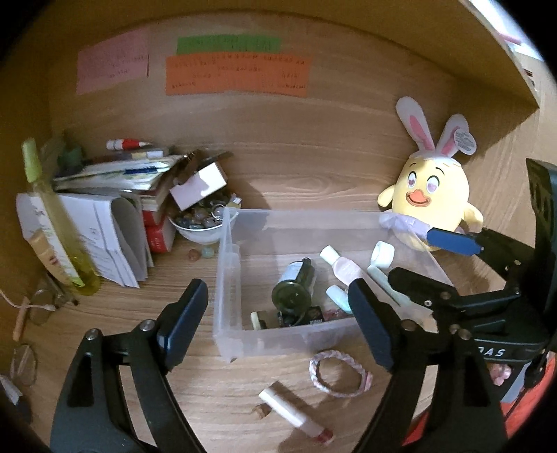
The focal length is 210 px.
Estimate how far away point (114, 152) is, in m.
0.253
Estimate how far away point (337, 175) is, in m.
0.372
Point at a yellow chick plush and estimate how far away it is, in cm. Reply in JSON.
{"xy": [430, 191], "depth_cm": 27.6}
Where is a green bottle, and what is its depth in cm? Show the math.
Position in the image: (291, 296)
Edges: (276, 283), (313, 288)
Apparent size = sqrt((313 - 276)**2 + (288 - 283)**2) = 37 px
Physical size ~ 3.9 cm
Distance from the camera = focal length * physical size / apparent size = 210 * 3.9 / 37 = 22.1 cm
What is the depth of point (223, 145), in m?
0.306
